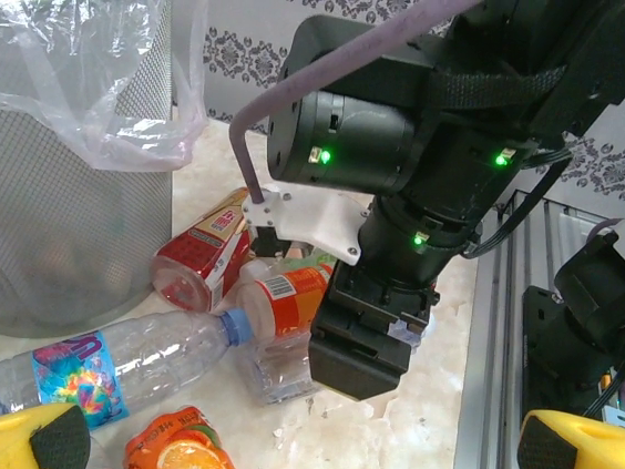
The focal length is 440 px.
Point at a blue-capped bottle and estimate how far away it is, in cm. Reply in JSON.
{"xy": [115, 370], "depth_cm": 30.8}
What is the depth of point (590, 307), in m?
0.350
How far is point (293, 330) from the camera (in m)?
0.378
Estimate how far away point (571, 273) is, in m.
0.370
